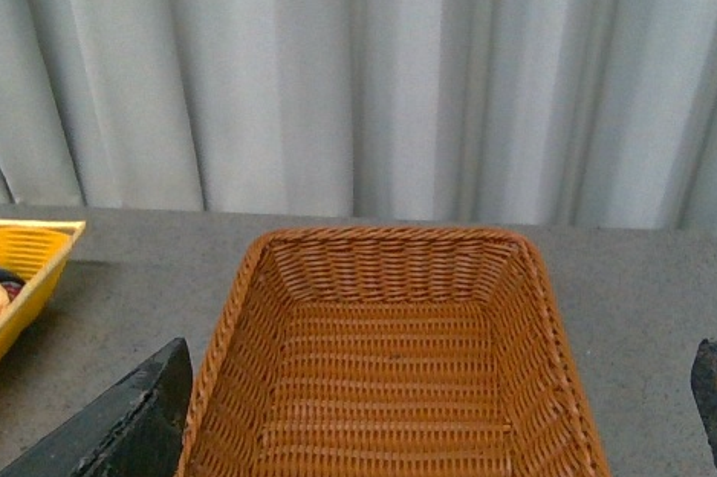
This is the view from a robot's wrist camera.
The gap from the gripper tips to the basket located at (390, 424) is around 0.343 m.
